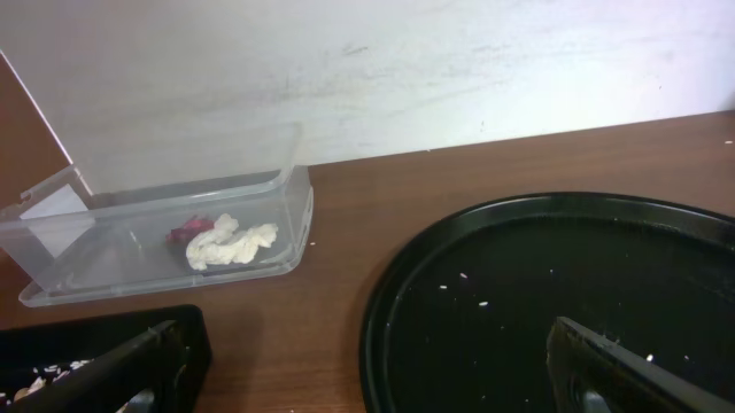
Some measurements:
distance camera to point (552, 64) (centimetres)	54.1
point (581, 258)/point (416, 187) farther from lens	point (416, 187)
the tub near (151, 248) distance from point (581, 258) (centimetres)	43.0
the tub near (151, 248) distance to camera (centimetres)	39.2
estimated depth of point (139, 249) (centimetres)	38.9
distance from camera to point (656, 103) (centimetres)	56.8
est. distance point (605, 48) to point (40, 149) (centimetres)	86.1
